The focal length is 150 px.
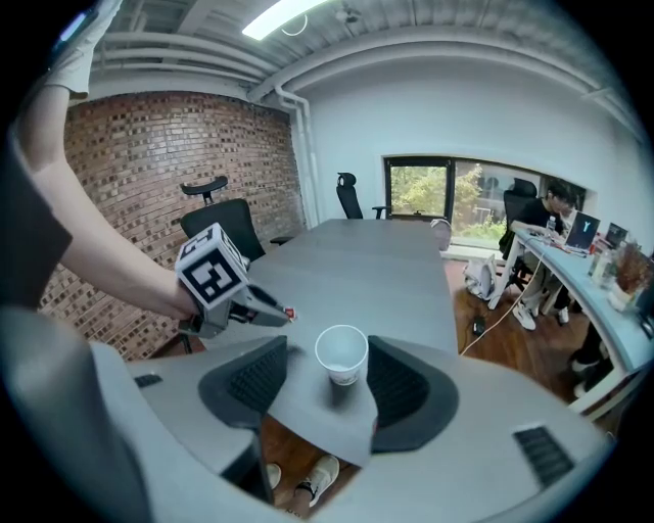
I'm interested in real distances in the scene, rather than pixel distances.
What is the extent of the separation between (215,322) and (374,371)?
0.637ft

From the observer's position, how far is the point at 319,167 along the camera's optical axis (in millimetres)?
2131

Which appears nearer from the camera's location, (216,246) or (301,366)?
(216,246)

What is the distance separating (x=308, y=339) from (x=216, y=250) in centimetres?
30.1

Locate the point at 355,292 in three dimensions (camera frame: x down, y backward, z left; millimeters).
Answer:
(88, -492, -92)

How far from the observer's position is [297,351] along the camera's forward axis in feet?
1.08

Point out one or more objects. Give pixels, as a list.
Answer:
- cup (340, 353)

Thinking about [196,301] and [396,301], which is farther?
[396,301]

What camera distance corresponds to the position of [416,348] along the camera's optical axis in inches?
2.57

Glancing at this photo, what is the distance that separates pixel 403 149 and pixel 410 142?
128mm

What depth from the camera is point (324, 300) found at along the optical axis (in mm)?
476

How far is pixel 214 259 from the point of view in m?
0.14

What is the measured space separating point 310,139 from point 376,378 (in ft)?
8.78

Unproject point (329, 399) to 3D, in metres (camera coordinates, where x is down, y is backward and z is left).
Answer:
(0.244, -0.229, -0.005)

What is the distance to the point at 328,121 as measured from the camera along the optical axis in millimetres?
1727

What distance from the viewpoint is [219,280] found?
15.2 cm

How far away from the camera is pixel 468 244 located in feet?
5.84

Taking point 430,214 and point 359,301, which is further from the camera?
point 430,214
